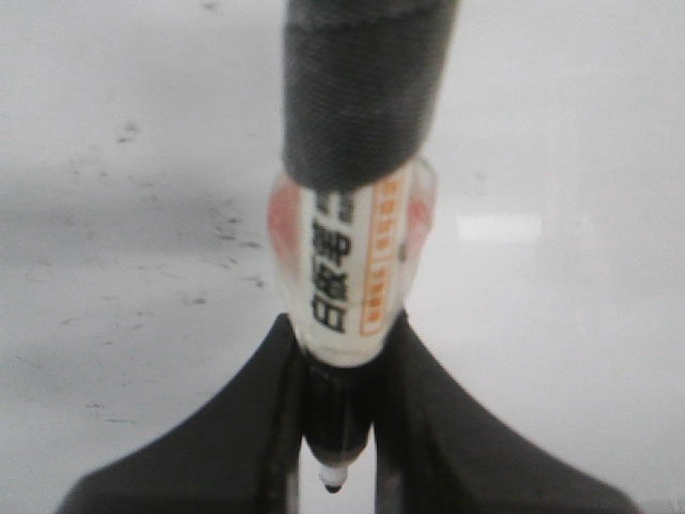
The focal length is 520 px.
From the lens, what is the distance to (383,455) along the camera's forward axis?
0.335ft

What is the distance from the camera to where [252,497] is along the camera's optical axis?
0.054 m

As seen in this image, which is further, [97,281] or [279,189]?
[97,281]

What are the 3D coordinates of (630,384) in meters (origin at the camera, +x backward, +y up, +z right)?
(-0.231, -0.066, 0.125)

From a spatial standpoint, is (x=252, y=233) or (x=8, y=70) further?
(x=252, y=233)

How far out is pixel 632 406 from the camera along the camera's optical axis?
0.243 meters

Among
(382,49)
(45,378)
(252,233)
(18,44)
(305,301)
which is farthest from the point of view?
(45,378)

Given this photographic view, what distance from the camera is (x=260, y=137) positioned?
142 mm

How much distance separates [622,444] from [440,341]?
0.135m

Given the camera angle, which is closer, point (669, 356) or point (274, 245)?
point (274, 245)

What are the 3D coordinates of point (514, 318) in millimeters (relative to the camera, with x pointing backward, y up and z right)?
(-197, -32, 64)

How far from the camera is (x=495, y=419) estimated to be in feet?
0.266

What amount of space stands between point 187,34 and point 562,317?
160mm

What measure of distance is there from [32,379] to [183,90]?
0.139 metres

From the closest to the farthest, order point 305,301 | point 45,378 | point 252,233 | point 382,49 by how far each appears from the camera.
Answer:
point 382,49 → point 305,301 → point 252,233 → point 45,378

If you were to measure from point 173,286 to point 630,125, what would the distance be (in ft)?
0.482

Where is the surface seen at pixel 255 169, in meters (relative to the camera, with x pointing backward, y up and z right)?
(-0.148, 0.018, -0.025)

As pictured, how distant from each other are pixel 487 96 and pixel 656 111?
0.157 feet

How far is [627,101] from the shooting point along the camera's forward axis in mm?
141

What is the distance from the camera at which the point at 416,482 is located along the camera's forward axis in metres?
0.074

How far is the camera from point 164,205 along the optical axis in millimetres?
154

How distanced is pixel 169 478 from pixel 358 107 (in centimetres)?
5.1

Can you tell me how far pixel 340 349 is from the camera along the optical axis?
0.096 m
